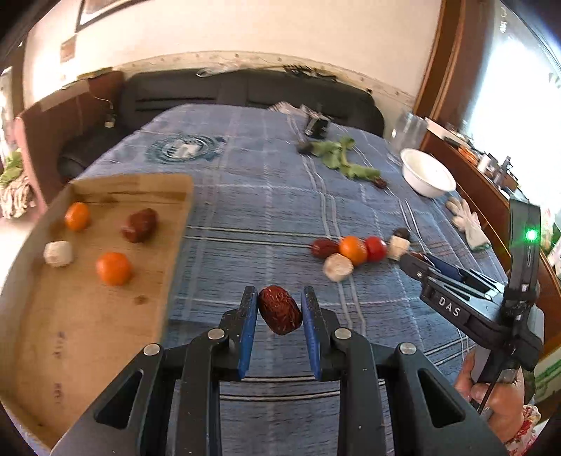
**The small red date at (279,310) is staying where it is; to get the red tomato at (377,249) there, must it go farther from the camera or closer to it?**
closer

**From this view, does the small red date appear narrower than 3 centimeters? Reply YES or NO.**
YES

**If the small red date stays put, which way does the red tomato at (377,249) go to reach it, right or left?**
left

